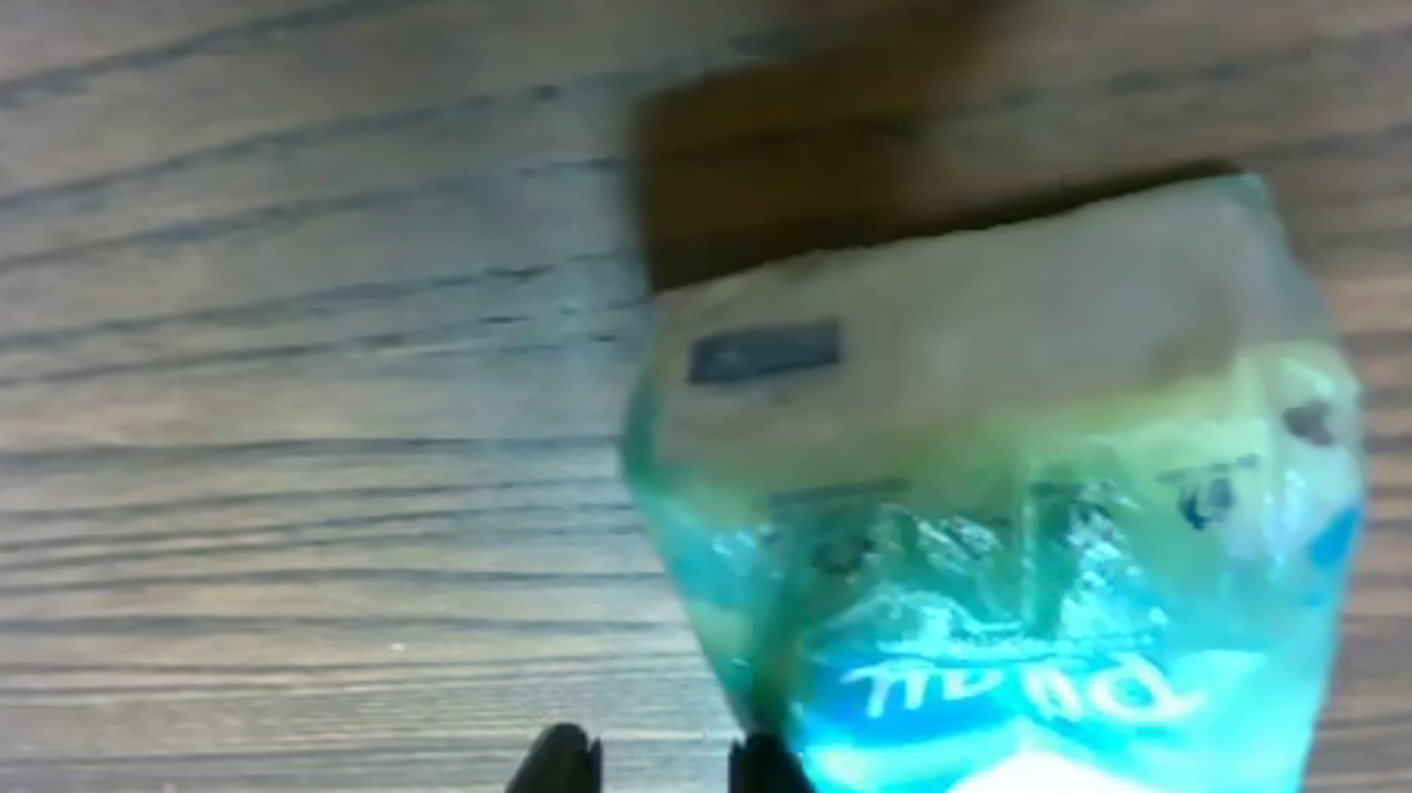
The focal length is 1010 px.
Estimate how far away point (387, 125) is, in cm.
8.3
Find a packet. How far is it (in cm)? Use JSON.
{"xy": [1015, 573], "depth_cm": 7.3}
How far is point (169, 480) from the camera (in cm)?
11.3
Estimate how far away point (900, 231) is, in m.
0.087
